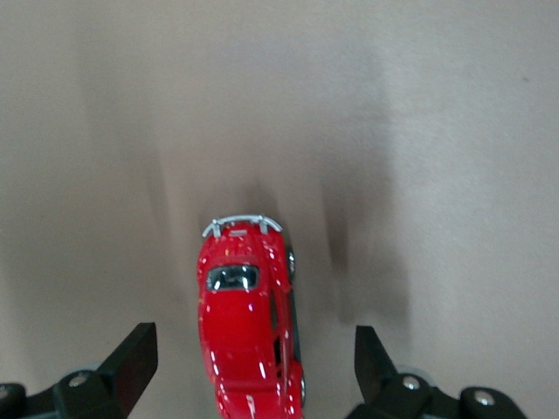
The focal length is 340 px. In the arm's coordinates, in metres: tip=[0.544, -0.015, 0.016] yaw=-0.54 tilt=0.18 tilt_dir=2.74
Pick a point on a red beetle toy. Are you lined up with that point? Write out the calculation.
Red beetle toy: at (247, 324)
Going straight down, the gripper lands at: (259, 333)
Offset right in the image ≈ 0.000 m
Offset up in the image ≈ 0.014 m
Image right, in the arm's axes = (cos(yaw), sin(yaw)) = (cos(-0.54), sin(-0.54)) = (0.858, -0.514)
Image up, in the arm's axes = (-sin(yaw), cos(yaw)) = (0.514, 0.858)
Move = offset right * image right + offset up * image up = 0.000 * (0.858, -0.514) + 0.014 * (0.514, 0.858) = (0.007, 0.012) m
Target = tip + move = (0.544, -0.015) + (0.007, 0.012) = (0.551, -0.003) m
Length of the move = sqrt(0.007^2 + 0.012^2) = 0.014 m
Lined up (within 0.02 m)? 0.014 < 0.02, so yes
